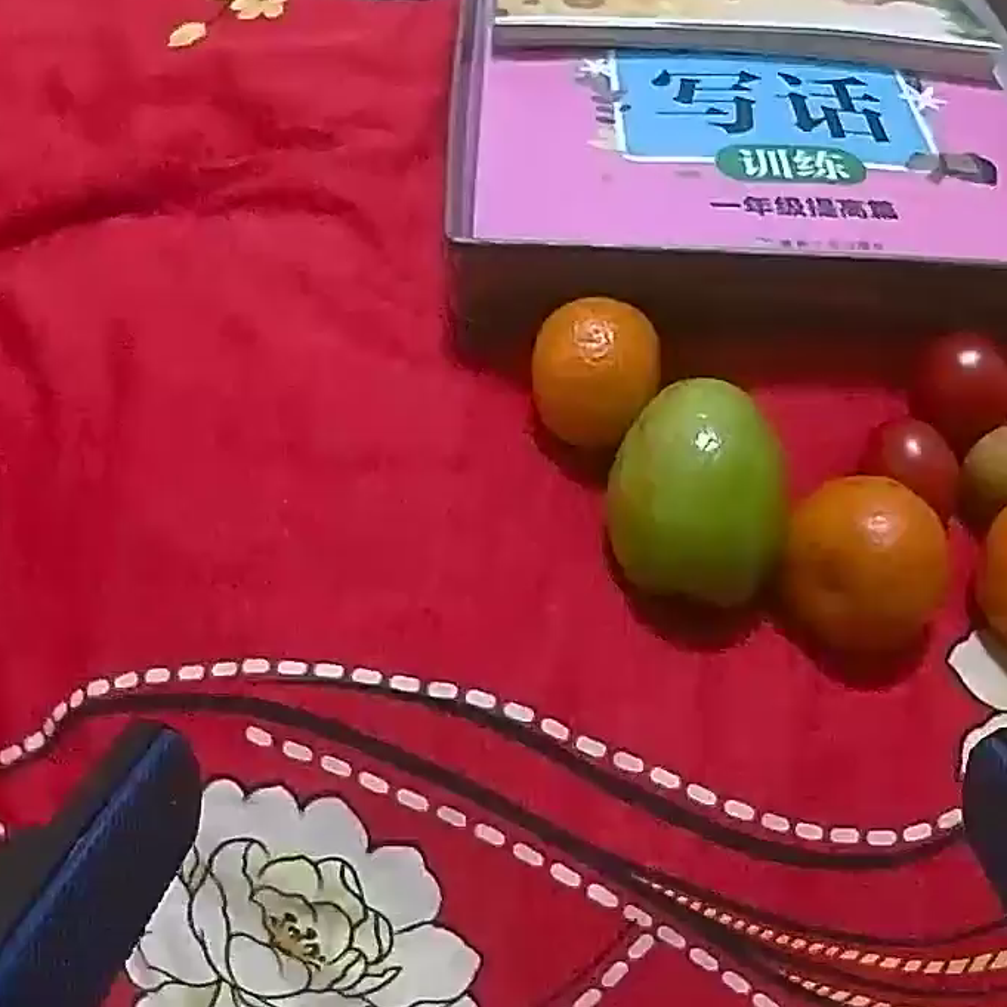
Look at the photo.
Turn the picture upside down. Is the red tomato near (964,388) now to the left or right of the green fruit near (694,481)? Left
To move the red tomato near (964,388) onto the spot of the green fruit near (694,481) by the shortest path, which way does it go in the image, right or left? Left
